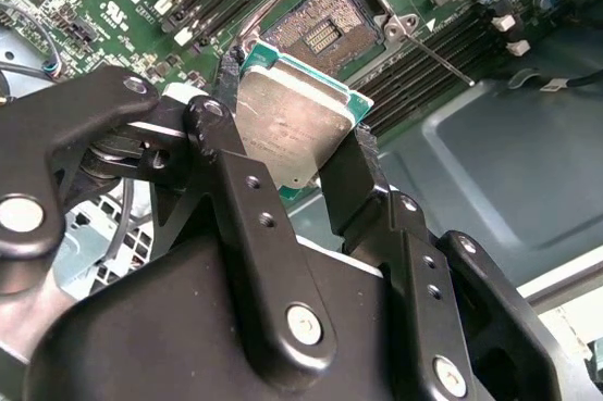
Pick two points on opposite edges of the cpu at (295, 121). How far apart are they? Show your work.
True span ≈ 4.3 cm
Edges: (240, 72), (332, 153)
Apparent span = sqrt((332 - 240)^2 + (153 - 72)^2) = 123 px
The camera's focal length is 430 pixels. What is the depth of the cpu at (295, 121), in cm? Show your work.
Distance = focal length * true span / apparent span = 430 * 4.3 / 123 = 15.0 cm
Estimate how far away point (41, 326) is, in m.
0.061
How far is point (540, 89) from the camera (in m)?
0.247
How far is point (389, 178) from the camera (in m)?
0.279
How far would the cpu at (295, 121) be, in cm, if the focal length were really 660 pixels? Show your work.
Distance = focal length * true span / apparent span = 660 * 4.3 / 123 = 23.1 cm
